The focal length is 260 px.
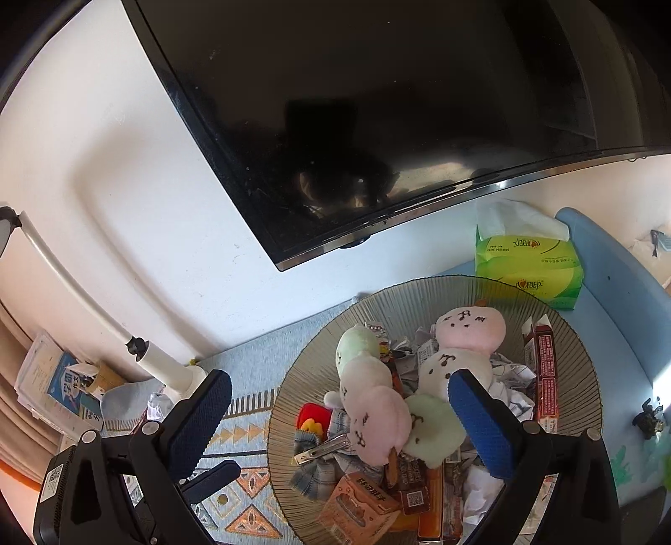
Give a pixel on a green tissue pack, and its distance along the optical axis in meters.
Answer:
(529, 273), 0.214 meters

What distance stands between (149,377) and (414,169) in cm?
58.8

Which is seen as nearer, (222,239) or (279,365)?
(222,239)

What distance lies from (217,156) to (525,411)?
0.27 m

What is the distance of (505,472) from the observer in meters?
0.05

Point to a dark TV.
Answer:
(378, 105)

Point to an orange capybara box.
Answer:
[357,505]

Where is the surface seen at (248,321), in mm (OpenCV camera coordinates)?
(-126, 40, 359)

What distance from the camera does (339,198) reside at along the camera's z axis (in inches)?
6.53

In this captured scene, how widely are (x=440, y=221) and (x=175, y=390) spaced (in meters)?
0.45

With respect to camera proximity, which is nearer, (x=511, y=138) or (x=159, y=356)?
(x=511, y=138)

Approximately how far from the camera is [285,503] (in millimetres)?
147

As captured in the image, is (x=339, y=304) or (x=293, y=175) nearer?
(x=293, y=175)

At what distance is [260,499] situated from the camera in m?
0.21

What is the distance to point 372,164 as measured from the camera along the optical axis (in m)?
0.15

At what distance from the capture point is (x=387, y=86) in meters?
0.12

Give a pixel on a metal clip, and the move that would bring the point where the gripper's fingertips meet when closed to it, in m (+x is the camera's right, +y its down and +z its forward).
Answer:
(323, 449), offset (-0.010, 0.079, 0.039)

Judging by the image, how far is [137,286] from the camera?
0.29m

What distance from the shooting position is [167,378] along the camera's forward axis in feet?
1.05

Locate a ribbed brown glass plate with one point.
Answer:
(420, 302)

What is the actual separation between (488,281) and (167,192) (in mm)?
358

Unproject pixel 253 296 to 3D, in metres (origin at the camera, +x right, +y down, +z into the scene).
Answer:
(-0.109, 0.002, 0.333)
